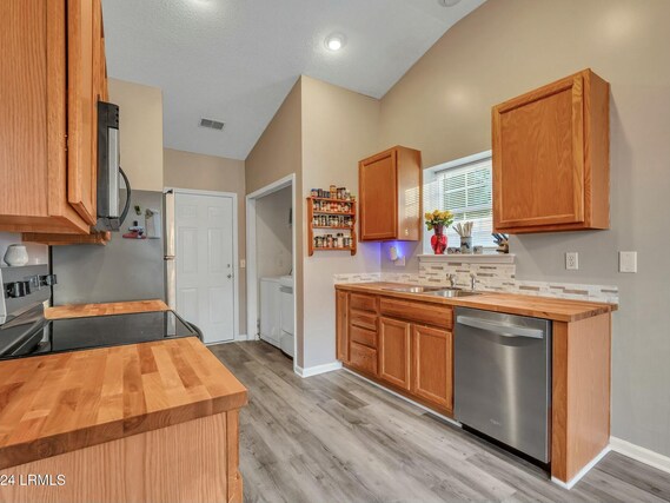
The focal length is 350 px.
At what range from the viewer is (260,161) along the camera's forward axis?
439 cm

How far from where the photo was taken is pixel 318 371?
3.53m

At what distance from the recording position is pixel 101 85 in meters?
1.36

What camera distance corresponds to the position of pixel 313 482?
6.21 feet

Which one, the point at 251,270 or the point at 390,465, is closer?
the point at 390,465

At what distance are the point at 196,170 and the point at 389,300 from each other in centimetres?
312

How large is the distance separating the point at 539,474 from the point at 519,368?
1.87 feet

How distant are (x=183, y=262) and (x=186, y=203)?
74 centimetres

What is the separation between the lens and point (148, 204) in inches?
110

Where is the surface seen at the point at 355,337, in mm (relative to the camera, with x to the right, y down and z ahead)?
(200, 827, 3366)

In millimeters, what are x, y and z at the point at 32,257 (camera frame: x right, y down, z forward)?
(-1604, 31, 1927)

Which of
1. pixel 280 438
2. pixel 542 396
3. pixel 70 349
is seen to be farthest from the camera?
pixel 280 438

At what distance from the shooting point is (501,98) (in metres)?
2.68

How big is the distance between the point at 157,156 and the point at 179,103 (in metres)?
0.92

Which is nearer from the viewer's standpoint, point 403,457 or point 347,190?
point 403,457

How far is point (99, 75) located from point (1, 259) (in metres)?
0.87

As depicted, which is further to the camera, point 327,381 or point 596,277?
point 327,381

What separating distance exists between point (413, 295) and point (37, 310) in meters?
2.19

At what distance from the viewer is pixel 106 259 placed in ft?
8.63

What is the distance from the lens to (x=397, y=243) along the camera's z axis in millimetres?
3658

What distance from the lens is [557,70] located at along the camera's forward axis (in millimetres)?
2347

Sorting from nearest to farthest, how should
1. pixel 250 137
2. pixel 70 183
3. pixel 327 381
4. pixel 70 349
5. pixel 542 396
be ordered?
pixel 70 183
pixel 70 349
pixel 542 396
pixel 327 381
pixel 250 137

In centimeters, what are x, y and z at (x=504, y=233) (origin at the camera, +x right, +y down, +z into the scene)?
(128, -13, 259)
